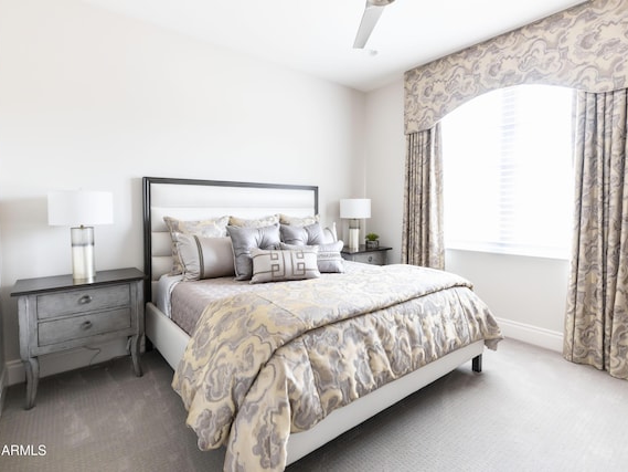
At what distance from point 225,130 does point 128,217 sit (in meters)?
1.23

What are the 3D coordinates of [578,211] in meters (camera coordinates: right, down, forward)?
(2.13, -0.20, 2.71)

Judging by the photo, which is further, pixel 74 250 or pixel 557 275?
pixel 557 275

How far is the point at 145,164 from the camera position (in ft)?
9.70

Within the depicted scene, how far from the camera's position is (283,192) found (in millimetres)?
3802

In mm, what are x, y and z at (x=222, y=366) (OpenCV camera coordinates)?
(-403, 573, 1507)

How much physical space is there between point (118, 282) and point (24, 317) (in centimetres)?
53

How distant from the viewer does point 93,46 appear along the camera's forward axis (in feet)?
8.85

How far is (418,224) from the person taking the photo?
3866 millimetres

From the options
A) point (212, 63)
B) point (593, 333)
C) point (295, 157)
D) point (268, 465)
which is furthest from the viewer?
point (295, 157)

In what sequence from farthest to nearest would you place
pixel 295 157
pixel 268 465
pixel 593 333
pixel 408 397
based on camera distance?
pixel 295 157 → pixel 593 333 → pixel 408 397 → pixel 268 465

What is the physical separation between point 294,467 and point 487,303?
2.66 meters

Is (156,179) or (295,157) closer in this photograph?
(156,179)

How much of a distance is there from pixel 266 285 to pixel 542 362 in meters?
2.34

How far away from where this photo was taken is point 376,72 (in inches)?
156

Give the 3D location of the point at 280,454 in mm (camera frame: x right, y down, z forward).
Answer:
(-124, 819, 1280)

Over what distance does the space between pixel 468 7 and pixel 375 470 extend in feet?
10.6

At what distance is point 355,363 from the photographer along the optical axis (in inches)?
64.5

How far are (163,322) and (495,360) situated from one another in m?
2.64

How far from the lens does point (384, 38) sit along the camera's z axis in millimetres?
3162

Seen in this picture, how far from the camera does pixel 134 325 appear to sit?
2.50m

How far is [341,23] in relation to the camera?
2.91 metres

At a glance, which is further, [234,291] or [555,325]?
[555,325]
